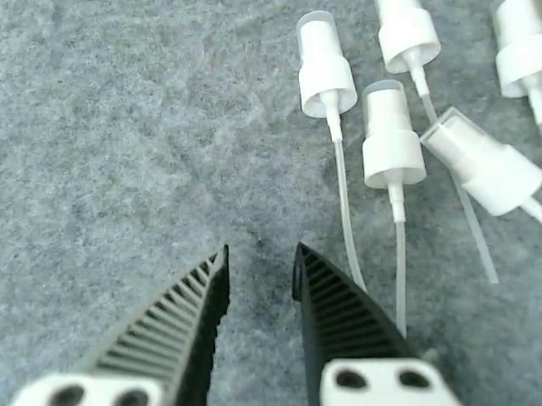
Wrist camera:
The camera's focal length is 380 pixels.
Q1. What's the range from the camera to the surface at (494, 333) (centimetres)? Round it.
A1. approx. 13 centimetres

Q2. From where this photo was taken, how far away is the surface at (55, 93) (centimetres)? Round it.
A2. approx. 18 centimetres

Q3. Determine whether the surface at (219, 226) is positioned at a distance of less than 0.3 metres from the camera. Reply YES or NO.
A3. YES

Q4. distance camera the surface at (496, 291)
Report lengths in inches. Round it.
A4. approx. 5 inches

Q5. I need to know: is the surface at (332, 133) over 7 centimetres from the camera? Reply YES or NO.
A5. YES

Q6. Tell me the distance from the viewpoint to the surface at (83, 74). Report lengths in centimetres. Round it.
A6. approx. 18 centimetres

